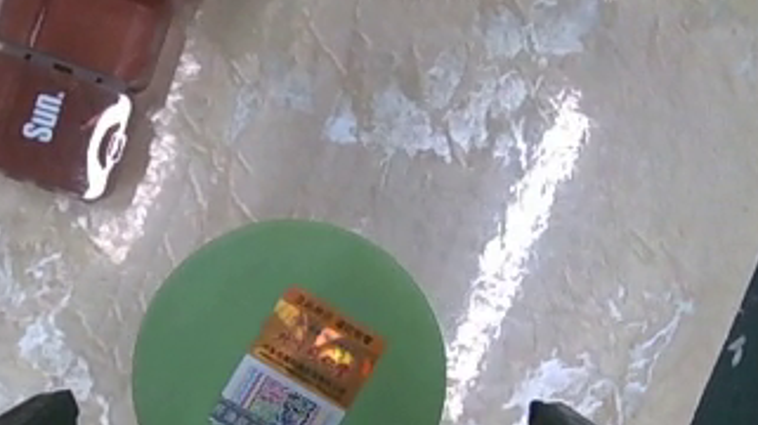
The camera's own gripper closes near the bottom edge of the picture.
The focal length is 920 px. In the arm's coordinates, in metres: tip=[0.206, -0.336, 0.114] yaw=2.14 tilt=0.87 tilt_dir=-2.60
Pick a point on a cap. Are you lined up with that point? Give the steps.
Cap: at (199, 331)
Spot straight below the gripper: (299, 419)
Error right in the picture: about -0.016 m
Error up in the picture: about 0.015 m
Picture right, in the arm's axes = (cos(yaw), sin(yaw)) = (cos(2.14), sin(2.14)) = (-0.539, 0.842)
Picture up, in the arm's axes = (-sin(yaw), cos(yaw)) = (-0.842, -0.539)
Move = error right * picture right + error up * picture up = -0.016 * (-0.539, 0.842) + 0.015 * (-0.842, -0.539) = (-0.004, -0.022) m
New position = tip + move = (0.206, -0.336) + (-0.004, -0.022) = (0.202, -0.358) m
Length of the move = sqrt((-0.004)^2 + (-0.022)^2) = 0.022 m
Lined up (within 0.02 m)? 0.022 >= 0.02, so no
